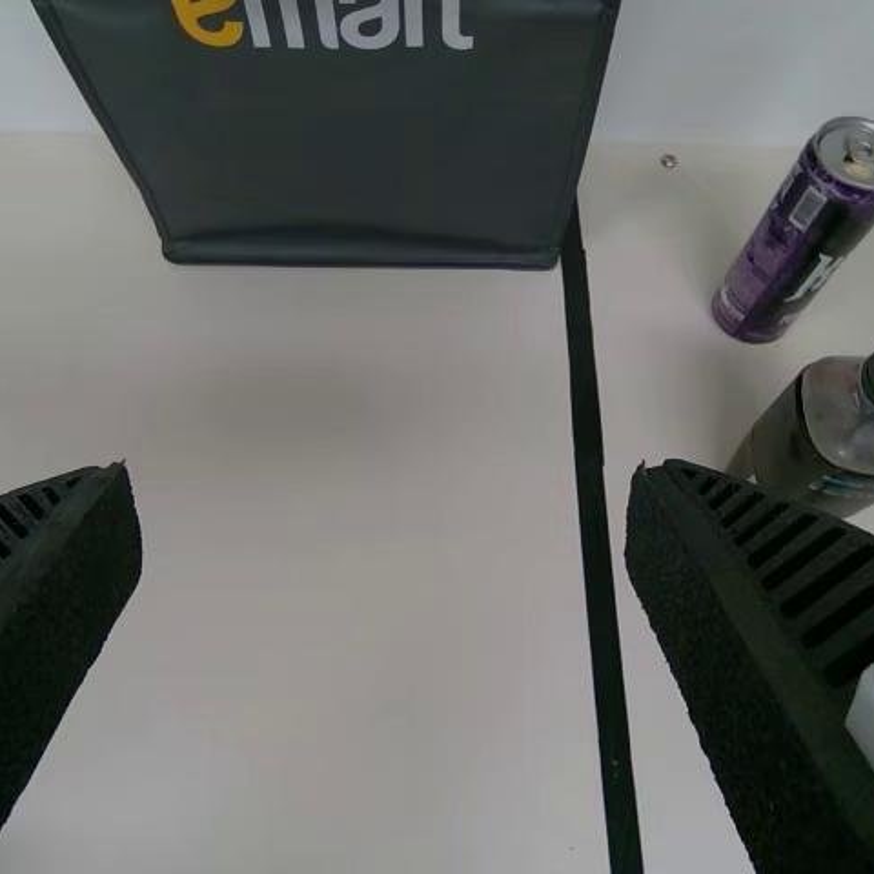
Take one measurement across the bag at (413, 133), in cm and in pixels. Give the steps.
True span ≈ 29.2 cm
Endpoints: (106, 133), (589, 133)
Span in pixels = 589 - 106 = 483 px
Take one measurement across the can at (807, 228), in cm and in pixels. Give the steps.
True span ≈ 5.3 cm
Endpoints: (775, 201), (843, 258)
Span in pixels = √((843 - 775)² + (258 - 201)²) = 89 px
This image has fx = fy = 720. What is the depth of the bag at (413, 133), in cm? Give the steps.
Depth = focal length · true span / span in pixels = 720 · 29.2 / 483 = 43.5 cm
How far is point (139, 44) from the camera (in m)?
0.373
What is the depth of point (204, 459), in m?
0.466
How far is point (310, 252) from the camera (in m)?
0.520
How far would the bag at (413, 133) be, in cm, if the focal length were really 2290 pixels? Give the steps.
Depth = focal length · true span / span in pixels = 2290 · 29.2 / 483 = 138.4 cm
